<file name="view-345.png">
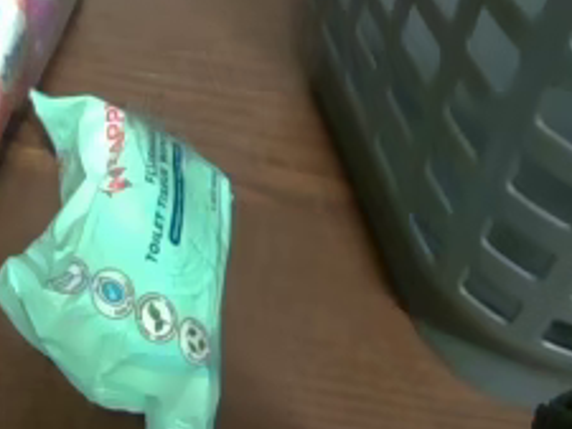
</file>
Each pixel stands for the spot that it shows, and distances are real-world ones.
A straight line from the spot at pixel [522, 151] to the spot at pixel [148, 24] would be 227 mm long.
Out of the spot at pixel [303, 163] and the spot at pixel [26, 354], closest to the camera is the spot at pixel [26, 354].
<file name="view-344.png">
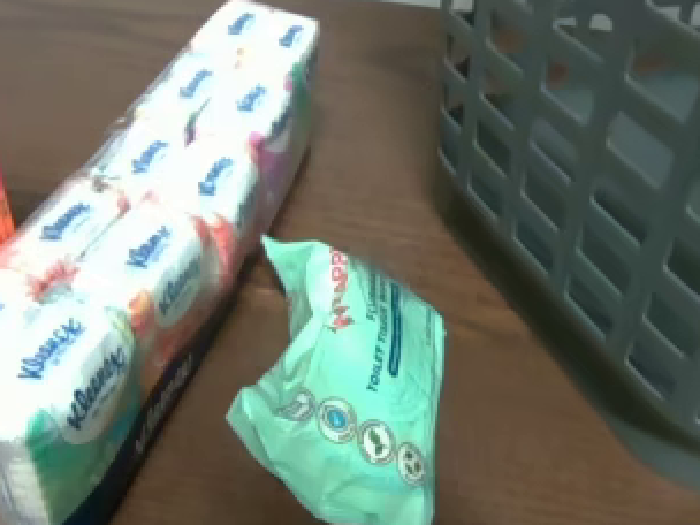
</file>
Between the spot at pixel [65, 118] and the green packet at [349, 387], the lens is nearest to the green packet at [349, 387].
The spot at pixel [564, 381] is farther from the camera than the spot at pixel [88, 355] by 98 mm.
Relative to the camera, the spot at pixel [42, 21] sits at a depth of 512 mm.
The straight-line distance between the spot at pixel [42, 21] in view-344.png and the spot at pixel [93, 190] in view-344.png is 298 mm.
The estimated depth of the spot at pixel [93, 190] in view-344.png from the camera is 274 mm.
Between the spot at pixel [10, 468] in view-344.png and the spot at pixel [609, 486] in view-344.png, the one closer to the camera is the spot at pixel [10, 468] in view-344.png.
